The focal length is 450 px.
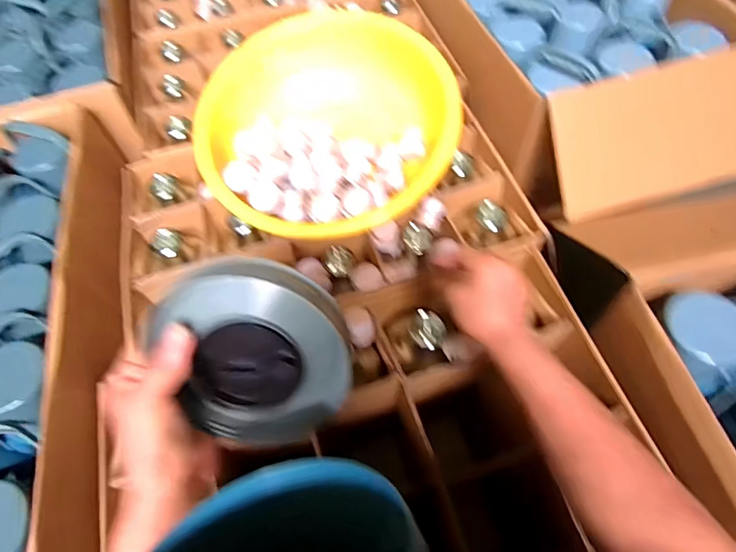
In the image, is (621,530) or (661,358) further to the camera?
(661,358)

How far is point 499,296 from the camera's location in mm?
411

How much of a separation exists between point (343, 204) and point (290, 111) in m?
0.200

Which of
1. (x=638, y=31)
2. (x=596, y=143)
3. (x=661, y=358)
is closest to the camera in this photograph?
(x=661, y=358)

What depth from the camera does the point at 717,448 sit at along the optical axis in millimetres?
445

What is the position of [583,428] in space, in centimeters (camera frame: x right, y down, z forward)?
(15.9, 11.3, 33.8)

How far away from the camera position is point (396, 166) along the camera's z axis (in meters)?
0.645

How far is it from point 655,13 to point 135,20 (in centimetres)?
104.6

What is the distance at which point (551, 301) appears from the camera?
1.997ft

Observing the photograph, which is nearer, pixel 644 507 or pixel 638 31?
pixel 644 507

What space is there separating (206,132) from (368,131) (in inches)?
9.60

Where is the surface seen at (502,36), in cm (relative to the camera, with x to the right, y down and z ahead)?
(24.0, -43.1, 81.4)

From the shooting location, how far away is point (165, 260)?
0.685 meters

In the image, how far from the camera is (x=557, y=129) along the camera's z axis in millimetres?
935

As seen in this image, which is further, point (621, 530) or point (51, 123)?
point (51, 123)

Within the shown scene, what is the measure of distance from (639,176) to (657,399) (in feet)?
1.904

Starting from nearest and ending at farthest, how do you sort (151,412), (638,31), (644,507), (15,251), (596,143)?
(151,412) < (644,507) < (15,251) < (638,31) < (596,143)

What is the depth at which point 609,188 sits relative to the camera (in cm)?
95.2

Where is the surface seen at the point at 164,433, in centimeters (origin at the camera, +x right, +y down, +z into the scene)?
(-12.0, 9.2, 26.0)

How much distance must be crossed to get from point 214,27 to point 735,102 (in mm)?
979

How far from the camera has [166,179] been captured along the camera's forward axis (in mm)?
729

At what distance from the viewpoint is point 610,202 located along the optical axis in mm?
959

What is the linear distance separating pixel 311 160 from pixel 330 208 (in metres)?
0.091
